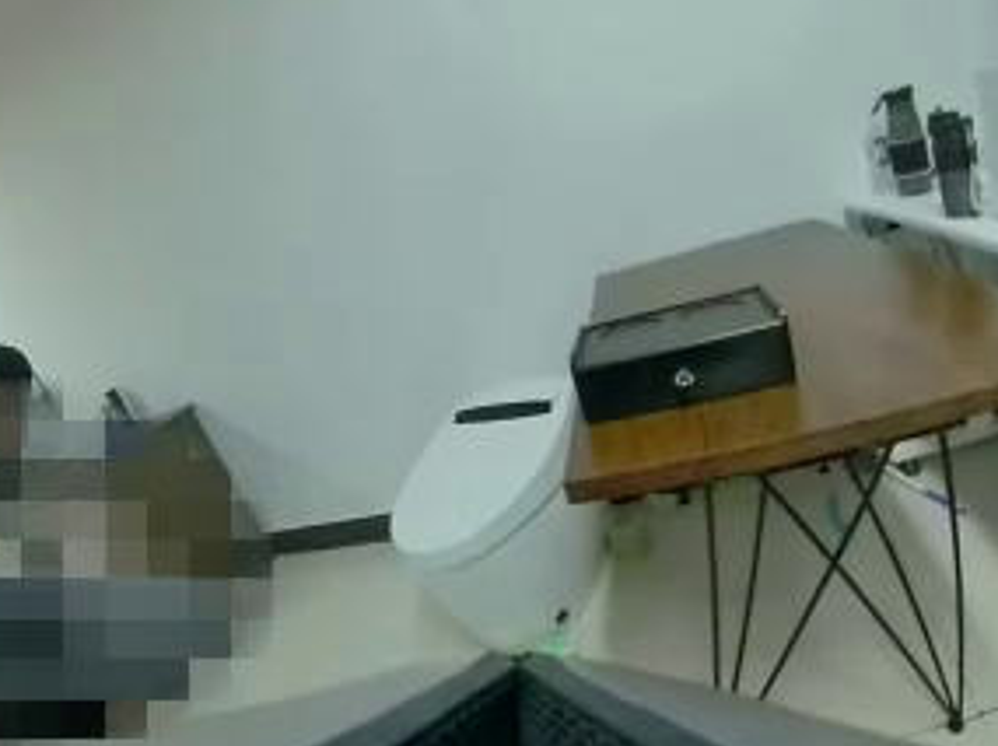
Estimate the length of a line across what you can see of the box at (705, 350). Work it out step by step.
True size ≈ 23.6 cm
Endpoints: (574, 378), (786, 333)
Apparent size = √((786 − 574)² + (378 − 333)²) = 217 px
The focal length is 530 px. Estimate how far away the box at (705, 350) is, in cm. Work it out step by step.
Distance from the camera = focal length × true size ÷ apparent size = 530 × 23.6 ÷ 217 = 57.6 cm
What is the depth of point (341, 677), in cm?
137.0
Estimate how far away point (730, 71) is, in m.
1.110
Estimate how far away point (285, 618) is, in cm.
171.6
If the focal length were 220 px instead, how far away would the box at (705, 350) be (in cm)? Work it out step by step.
Distance from the camera = focal length × true size ÷ apparent size = 220 × 23.6 ÷ 217 = 23.9 cm
